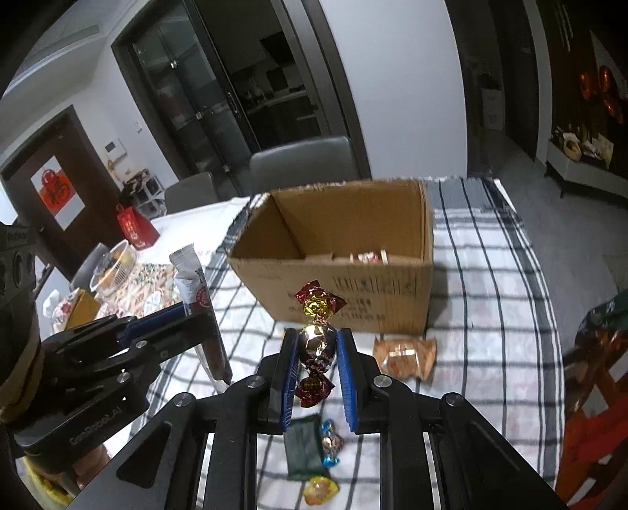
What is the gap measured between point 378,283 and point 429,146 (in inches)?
49.50

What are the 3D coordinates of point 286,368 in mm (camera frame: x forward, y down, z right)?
(90, 39, -12)

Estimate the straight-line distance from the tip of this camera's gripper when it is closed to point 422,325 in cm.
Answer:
19.4

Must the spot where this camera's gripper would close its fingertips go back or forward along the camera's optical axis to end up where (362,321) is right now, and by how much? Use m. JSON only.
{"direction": "forward", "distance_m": 0.173}

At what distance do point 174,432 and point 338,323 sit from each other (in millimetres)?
284

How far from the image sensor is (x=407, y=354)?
0.256m

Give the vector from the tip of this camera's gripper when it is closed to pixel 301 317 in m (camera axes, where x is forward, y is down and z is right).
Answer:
(0.217, 0.032, -0.024)

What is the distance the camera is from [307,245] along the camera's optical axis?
437 millimetres

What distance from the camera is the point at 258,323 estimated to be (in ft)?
1.308

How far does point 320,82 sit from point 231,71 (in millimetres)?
2707

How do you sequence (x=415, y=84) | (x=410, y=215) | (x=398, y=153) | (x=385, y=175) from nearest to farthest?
(x=410, y=215), (x=415, y=84), (x=398, y=153), (x=385, y=175)

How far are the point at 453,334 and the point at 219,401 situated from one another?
0.308 meters

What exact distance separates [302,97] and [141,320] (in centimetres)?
345.6

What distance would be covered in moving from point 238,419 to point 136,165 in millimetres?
2562

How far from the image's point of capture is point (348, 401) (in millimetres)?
78

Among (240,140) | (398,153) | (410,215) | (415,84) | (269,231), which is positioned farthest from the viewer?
(240,140)

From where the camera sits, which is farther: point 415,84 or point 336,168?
point 415,84

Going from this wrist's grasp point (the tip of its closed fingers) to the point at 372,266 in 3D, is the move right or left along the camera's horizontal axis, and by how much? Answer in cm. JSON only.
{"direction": "right", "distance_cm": 4.7}

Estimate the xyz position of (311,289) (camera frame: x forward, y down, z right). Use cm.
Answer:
(12.9, 1.0, -0.3)

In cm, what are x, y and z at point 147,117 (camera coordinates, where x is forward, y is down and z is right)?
(129.6, -123.6, -137.3)

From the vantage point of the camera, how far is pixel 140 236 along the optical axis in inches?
30.14

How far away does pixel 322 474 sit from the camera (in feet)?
0.684

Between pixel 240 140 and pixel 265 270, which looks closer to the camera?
pixel 265 270

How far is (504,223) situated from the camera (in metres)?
0.370

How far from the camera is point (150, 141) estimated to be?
1.467m

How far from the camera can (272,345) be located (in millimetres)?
361

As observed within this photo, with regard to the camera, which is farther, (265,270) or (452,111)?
(452,111)
